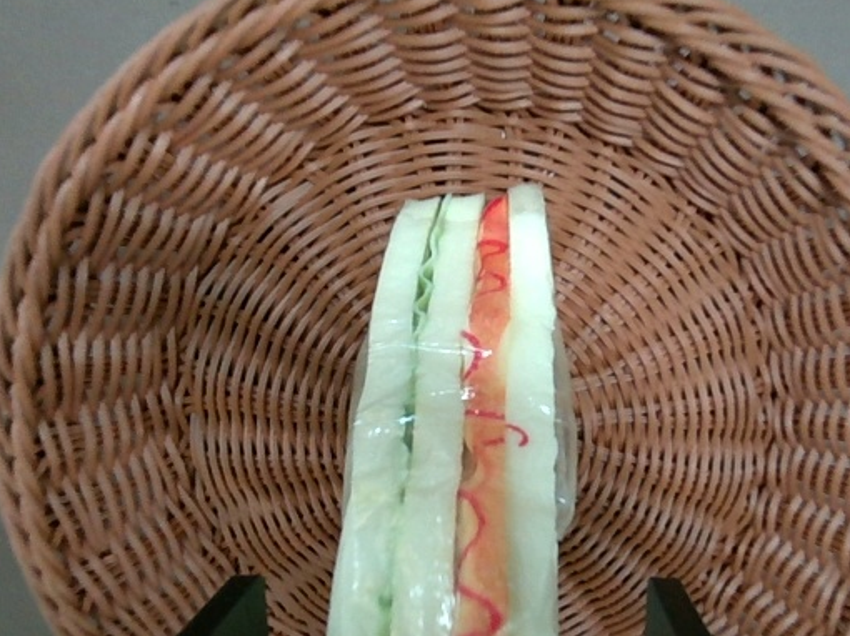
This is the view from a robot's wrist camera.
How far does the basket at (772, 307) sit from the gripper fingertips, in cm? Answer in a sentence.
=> Right now, the basket at (772, 307) is 14.5 cm from the gripper tips.
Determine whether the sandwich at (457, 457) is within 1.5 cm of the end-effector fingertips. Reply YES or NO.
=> NO
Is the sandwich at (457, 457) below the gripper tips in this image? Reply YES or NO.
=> NO.
